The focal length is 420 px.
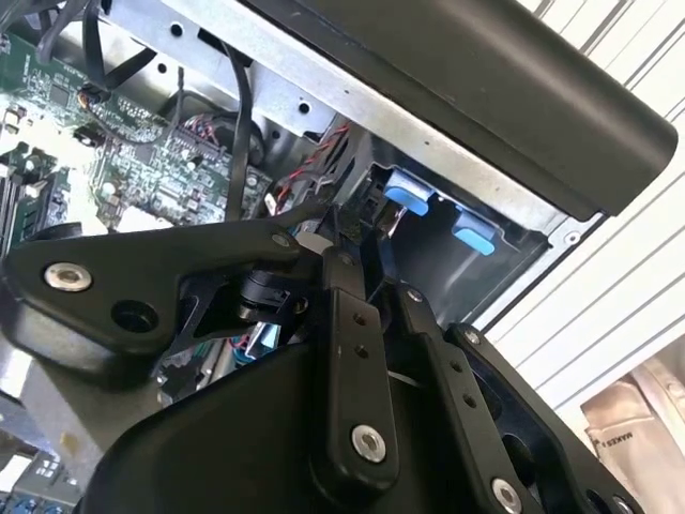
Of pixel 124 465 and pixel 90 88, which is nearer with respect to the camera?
pixel 124 465

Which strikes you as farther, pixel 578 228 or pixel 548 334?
pixel 548 334

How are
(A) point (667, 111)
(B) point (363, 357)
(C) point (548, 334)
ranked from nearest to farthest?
1. (B) point (363, 357)
2. (A) point (667, 111)
3. (C) point (548, 334)

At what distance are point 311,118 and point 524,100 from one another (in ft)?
0.33

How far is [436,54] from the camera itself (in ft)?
0.37

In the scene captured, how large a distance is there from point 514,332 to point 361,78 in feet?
1.09

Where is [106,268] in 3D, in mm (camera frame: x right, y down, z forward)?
(-41, 2, 73)

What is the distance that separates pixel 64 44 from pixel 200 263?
10.17 inches

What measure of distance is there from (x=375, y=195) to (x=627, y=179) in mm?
80

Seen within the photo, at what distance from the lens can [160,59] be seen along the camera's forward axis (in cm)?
26.6

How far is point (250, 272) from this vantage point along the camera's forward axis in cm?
10.1

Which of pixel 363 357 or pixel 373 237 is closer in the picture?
pixel 363 357

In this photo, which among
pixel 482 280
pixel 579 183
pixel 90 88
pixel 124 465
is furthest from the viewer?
pixel 90 88

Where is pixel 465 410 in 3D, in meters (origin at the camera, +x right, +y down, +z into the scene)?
(0.023, 0.029, 0.080)

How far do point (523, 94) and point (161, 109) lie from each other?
0.786ft

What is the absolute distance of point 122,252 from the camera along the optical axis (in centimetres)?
7.8

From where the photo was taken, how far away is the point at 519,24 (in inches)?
4.53

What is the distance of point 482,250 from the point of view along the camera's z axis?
0.509 ft

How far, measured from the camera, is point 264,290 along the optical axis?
0.345 ft

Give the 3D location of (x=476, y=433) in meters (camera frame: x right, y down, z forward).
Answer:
(0.024, 0.032, 0.076)

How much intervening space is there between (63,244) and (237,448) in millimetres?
46

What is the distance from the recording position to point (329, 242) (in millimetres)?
127

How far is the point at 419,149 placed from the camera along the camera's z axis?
0.420 feet
